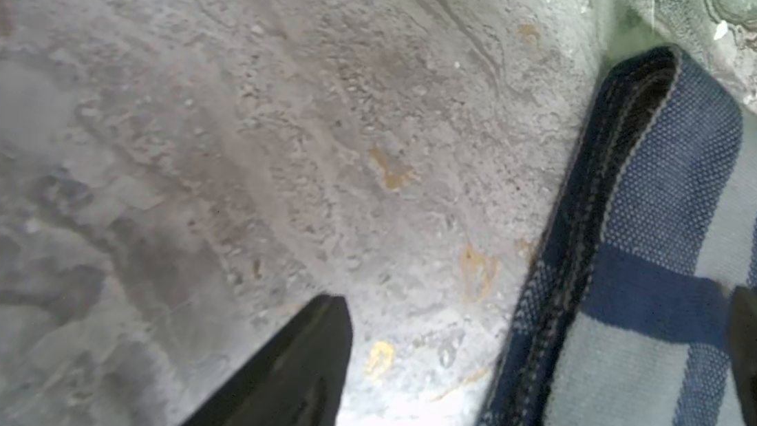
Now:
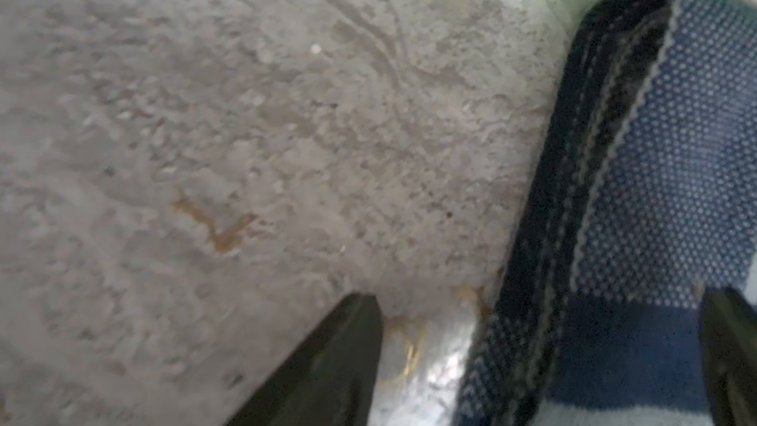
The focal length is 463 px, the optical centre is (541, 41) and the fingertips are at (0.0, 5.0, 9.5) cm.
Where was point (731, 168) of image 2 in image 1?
[694, 178]
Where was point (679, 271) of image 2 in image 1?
[661, 241]
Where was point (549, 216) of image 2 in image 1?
[579, 198]
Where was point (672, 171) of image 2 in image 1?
[662, 172]
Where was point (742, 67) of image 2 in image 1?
[707, 112]
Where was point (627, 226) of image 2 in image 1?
[634, 203]
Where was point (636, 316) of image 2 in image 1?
[635, 265]
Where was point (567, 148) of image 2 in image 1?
[593, 154]
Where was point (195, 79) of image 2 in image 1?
[391, 72]
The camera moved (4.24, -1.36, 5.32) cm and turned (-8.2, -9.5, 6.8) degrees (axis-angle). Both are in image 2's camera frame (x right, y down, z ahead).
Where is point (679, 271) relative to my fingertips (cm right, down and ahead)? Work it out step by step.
Match in image 1: (661, 241)
Lens distortion: small
Corrected for the turn = (661, 241) rotated by (8.2, 9.5, -6.8) degrees = (759, 156)
Shift in y = 156 - 271 = -115 px
Pixels from centre = 156 - 41 = 115 px
Depth = (focal length × move down - pixels from centre × move ahead) / shift = (463 × (-1.36) - 115 × 5.32) / (-115) = (-629.68 - 611.8) / (-115) = -1241.48 / (-115) = 10.8 cm
Right of the camera ≈ 3.2 cm
Down from the camera ≈ 5.0 cm
From the fingertips = (right, down, depth) - fingertips = (3.2, 5.0, 10.8) - (0.0, 5.0, 9.5) = (3.2, 0.0, 1.3) cm
Would closing now pinch that exact spot? maybe
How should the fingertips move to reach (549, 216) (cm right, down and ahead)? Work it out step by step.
Match in image 1: (579, 198)
Lens distortion: small
Corrected for the turn = (579, 198) rotated by (8.2, 9.5, -6.8) degrees = (670, 121)
Shift in x = 670 - 549 = 121 px
Pixels from centre = 670 - 541 = 129 px
Depth = (focal length × move right - pixels from centre × move ahead) / shift = (463 × 4.24 - 129 × 5.32) / 121 = (1963.12 - 686.28) / 121 = 1276.84 / 121 = 10.6 cm
Right of the camera ≈ 0.2 cm
Down from the camera ≈ 3.7 cm
From the fingertips = (right, down, depth) - fingertips = (0.2, 3.7, 10.6) - (0.0, 5.0, 9.5) = (0.2, -1.3, 1.1) cm
Would closing now pinch that exact spot? maybe
